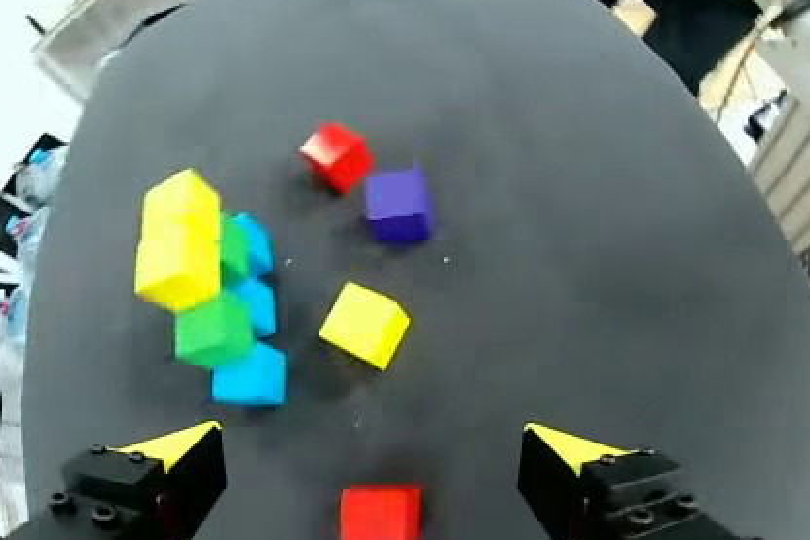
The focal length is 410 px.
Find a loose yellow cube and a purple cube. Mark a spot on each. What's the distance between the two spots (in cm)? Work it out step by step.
Loose yellow cube: pixel (365, 322), depth ≈ 19.9 cm
Purple cube: pixel (400, 203), depth ≈ 21.8 cm
Gap across the image ≈ 6.4 cm
Depth gap = 21.8 - 19.9 = 1.9 cm
Total distance = √(gap across the image² + depth gap²) = √(6.4² + 1.9²) = 6.7 cm
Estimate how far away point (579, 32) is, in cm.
26.9
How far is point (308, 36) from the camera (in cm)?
36.9
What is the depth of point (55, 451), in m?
0.273
